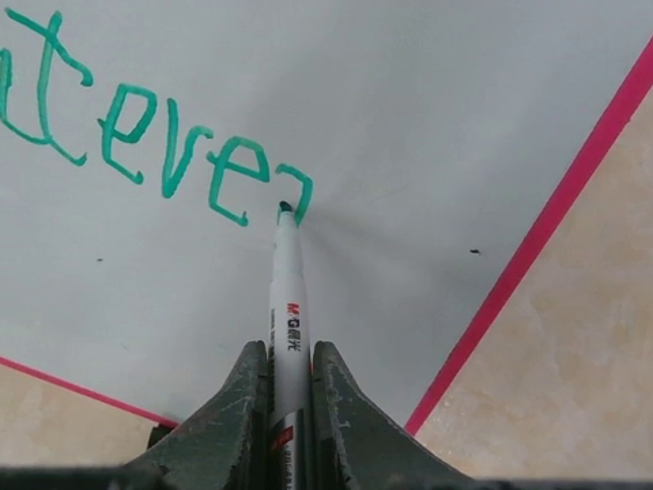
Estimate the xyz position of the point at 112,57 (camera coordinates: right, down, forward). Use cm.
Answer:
(-6.0, -5.3, 16.6)

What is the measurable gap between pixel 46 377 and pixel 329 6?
0.850 feet

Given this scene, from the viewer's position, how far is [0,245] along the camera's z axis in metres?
0.24

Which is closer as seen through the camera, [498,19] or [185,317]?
[498,19]

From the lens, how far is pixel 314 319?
0.700 feet

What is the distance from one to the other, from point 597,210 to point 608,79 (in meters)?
0.22

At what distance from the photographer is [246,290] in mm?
215

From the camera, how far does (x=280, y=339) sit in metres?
0.13

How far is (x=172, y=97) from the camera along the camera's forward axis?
6.69 inches

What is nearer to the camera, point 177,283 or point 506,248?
point 506,248

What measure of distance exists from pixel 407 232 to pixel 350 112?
41 millimetres

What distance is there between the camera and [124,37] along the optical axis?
162mm

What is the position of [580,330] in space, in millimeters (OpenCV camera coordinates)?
(143, 48, 332)

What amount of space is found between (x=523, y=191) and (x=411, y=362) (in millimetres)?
82

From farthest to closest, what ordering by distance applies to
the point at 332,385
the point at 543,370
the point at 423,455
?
the point at 543,370 > the point at 332,385 > the point at 423,455

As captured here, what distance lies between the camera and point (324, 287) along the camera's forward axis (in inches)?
7.94

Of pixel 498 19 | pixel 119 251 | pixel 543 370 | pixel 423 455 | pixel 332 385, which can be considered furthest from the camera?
pixel 543 370

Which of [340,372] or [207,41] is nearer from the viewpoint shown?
[340,372]

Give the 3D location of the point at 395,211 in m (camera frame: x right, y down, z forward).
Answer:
(0.020, -0.010, 0.174)

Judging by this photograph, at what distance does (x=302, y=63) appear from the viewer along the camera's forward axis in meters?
0.15

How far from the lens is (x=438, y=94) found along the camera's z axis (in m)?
0.15

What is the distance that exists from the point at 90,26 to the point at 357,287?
0.11 meters

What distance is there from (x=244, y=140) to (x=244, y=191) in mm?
18
